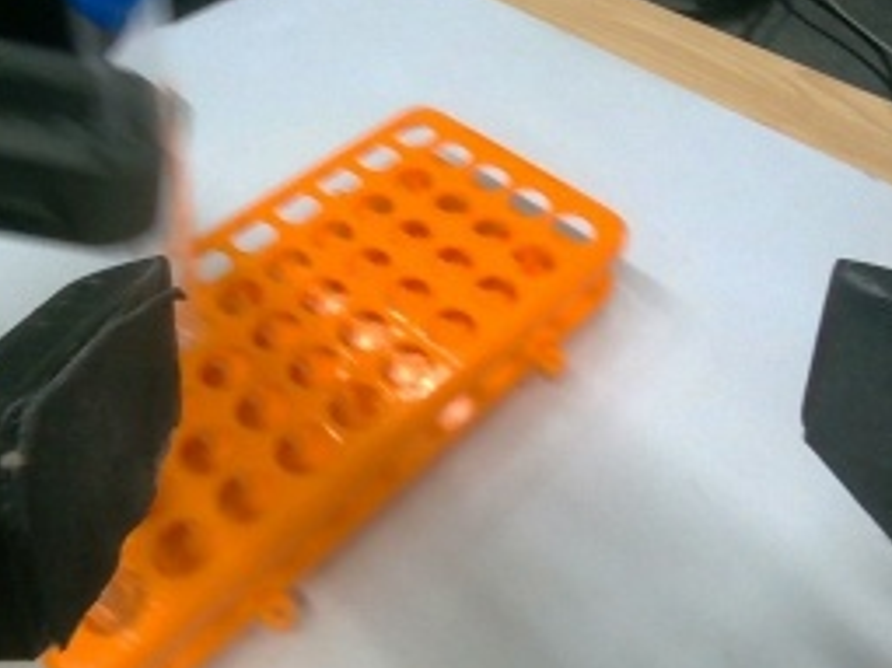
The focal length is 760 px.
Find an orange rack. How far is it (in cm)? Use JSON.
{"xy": [397, 285], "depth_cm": 28.7}
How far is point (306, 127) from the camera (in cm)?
43.2
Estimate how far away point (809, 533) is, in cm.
26.1
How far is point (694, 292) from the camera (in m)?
0.336
